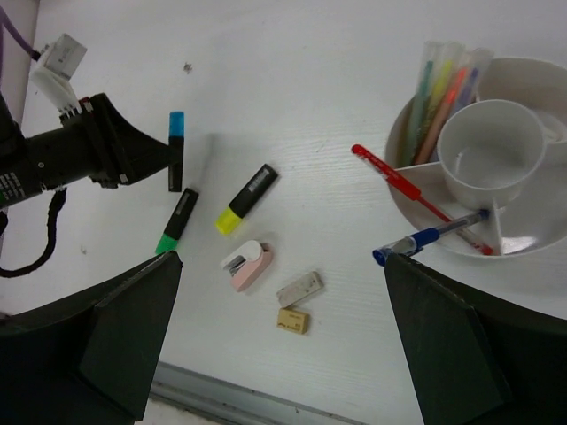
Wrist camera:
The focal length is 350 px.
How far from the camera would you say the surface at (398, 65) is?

around 38.1 cm

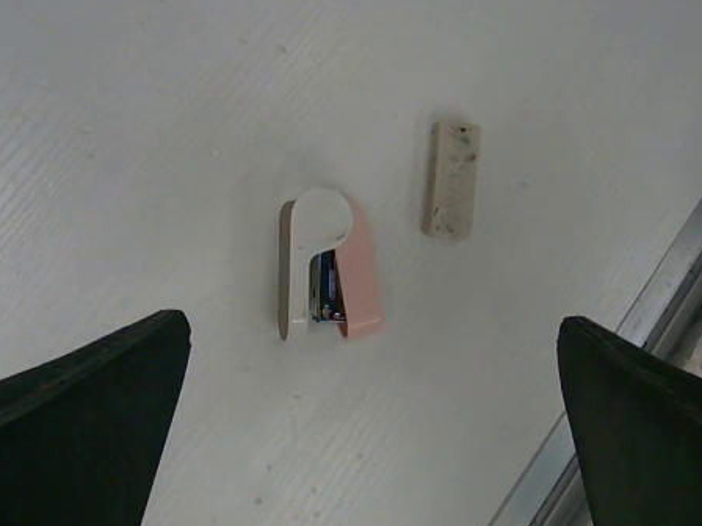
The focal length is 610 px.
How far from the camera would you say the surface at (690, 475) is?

around 8.1 cm

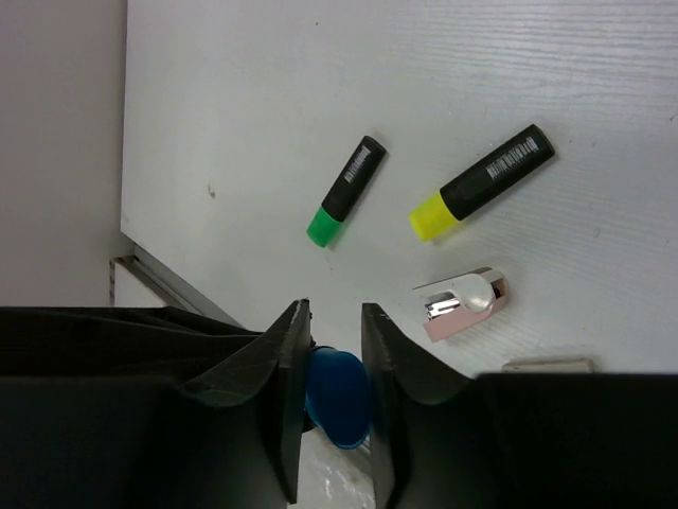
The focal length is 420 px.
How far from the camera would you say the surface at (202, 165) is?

around 52.7 cm

